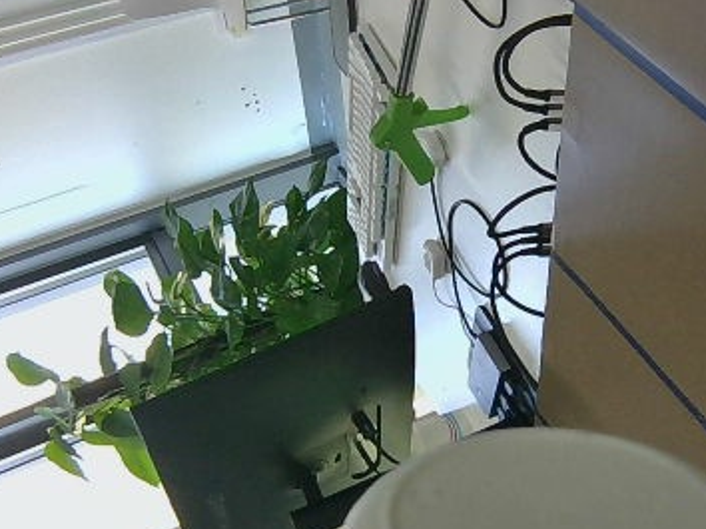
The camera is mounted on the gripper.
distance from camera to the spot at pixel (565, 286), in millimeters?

around 803 mm

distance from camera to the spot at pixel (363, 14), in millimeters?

around 1239 mm

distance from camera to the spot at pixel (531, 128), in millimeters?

around 803 mm

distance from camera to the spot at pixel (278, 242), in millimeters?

around 3067 mm

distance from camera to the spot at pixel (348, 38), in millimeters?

around 1303 mm

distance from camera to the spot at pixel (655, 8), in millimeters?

around 552 mm

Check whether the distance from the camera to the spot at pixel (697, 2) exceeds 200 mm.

yes

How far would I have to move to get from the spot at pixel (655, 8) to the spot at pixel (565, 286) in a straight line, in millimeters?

around 307 mm

